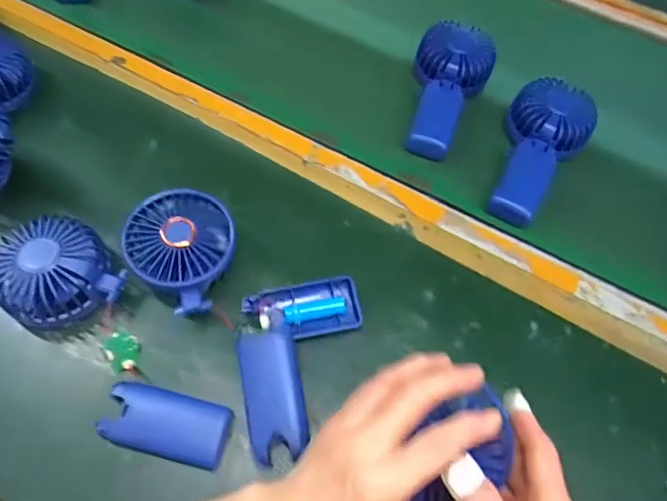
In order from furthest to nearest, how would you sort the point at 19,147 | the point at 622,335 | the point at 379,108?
the point at 379,108
the point at 19,147
the point at 622,335

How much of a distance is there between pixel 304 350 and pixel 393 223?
0.15 m

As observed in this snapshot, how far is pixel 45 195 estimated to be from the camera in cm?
47.9

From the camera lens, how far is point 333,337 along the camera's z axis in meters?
0.42

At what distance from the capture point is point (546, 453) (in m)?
0.29

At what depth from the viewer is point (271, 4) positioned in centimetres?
68.5

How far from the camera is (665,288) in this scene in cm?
83.1

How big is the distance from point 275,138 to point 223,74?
0.24 meters

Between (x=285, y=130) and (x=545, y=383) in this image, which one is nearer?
(x=545, y=383)

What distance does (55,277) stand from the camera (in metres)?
0.38

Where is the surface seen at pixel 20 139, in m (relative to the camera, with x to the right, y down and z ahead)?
(-0.314, -0.111, 0.507)

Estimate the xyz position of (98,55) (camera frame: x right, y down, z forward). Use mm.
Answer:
(-261, -216, 560)

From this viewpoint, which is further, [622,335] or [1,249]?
[622,335]

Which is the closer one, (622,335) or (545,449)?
(545,449)

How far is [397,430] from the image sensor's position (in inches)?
10.85

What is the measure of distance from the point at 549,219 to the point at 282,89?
0.58 m

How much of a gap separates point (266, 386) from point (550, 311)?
0.844ft

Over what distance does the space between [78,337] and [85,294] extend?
1.76 inches

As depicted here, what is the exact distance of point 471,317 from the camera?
17.44 inches

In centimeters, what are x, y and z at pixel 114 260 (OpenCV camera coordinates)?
(-18.3, 0.9, 42.3)

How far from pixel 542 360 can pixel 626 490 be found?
0.354 ft

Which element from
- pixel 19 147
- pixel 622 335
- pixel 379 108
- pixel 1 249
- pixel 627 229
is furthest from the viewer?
pixel 627 229

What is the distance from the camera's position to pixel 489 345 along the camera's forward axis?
43.0cm
